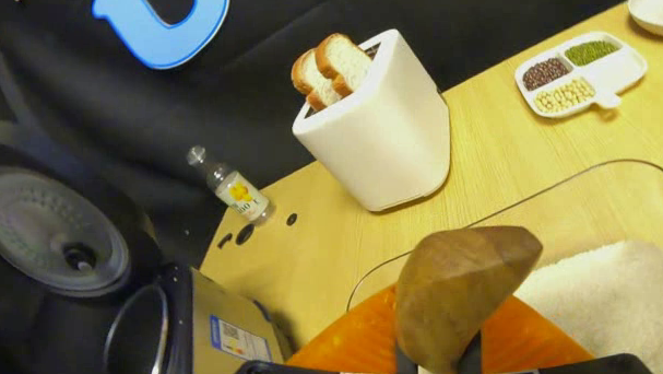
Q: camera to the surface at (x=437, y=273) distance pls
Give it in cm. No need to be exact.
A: 8
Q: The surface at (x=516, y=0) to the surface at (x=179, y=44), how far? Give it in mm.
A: 675
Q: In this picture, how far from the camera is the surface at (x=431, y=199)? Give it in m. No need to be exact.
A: 0.40
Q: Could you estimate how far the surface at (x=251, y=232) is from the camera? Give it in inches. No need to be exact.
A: 26
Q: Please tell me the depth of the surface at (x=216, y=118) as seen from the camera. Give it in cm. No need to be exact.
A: 74
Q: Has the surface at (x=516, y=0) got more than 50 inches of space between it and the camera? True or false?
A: False.
